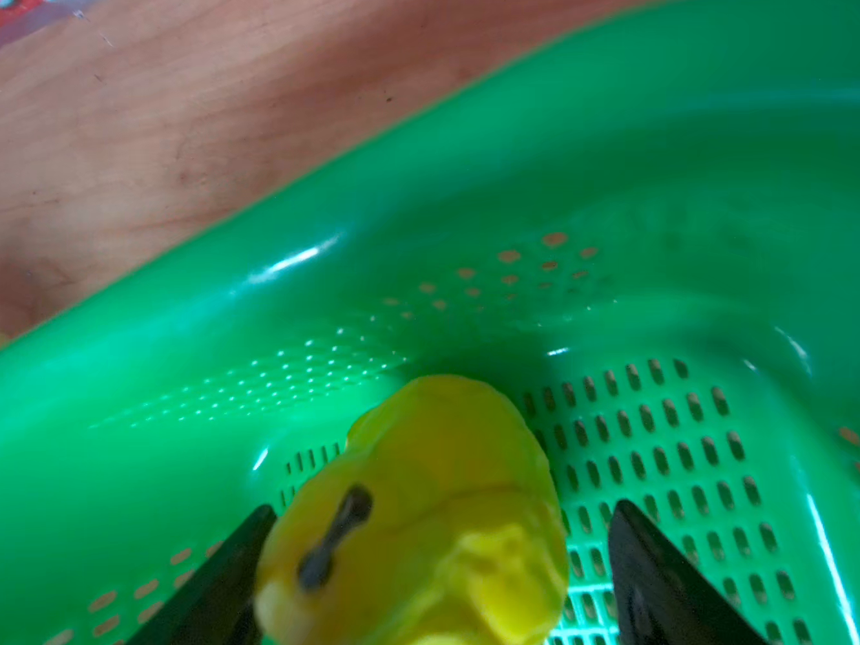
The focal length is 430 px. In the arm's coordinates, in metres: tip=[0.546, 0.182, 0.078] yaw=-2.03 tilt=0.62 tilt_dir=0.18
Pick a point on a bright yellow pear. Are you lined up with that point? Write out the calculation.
Bright yellow pear: at (424, 526)
Going straight down, the gripper lands at: (448, 527)
Error right in the image ≈ -0.001 m
Error up in the image ≈ 0.004 m
Image right, in the arm's axes = (cos(yaw), sin(yaw)) = (cos(-2.03), sin(-2.03)) = (-0.443, -0.896)
Image up, in the arm's axes = (-sin(yaw), cos(yaw)) = (0.896, -0.443)
Move = error right * image right + error up * image up = -0.001 * (-0.443, -0.896) + 0.004 * (0.896, -0.443) = (0.004, -0.001) m
Goal = tip + move = (0.546, 0.182) + (0.004, -0.001) = (0.550, 0.181) m
Length of the move = sqrt(0.004^2 + (-0.001)^2) = 0.004 m
Lined up (within 0.02 m)? 0.004 < 0.02, so yes
